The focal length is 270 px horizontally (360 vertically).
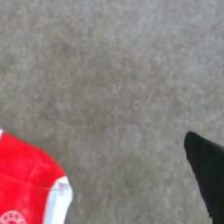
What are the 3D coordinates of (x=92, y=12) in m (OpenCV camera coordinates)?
(-0.030, -0.111, 0.422)

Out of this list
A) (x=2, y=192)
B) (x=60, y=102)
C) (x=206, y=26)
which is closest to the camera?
(x=2, y=192)

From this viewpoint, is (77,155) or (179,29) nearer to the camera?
(77,155)

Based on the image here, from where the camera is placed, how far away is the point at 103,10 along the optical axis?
42.8 cm

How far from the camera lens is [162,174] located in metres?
0.370

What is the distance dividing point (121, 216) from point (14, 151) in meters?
0.142

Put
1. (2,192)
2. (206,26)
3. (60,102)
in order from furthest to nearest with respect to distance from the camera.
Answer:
(206,26) → (60,102) → (2,192)

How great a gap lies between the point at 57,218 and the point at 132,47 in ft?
0.741

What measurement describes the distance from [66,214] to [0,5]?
0.796ft

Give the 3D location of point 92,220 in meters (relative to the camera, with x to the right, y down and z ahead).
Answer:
(-0.022, 0.097, 0.324)

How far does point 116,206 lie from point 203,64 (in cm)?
21.5

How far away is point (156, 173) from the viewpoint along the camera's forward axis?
0.368 m

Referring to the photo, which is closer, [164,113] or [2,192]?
[2,192]

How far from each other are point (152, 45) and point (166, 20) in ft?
0.150

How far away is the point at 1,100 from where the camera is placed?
13.20 inches

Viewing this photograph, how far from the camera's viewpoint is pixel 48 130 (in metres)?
0.342

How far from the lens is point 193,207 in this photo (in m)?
0.368

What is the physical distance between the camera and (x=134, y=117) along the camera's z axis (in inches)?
15.10

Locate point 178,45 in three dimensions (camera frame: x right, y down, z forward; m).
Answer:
(0.096, -0.073, 0.445)

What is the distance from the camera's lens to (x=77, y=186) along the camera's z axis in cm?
33.0

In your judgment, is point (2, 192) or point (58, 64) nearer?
point (2, 192)

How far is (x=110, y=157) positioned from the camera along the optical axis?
35.5 centimetres

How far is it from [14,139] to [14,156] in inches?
0.68
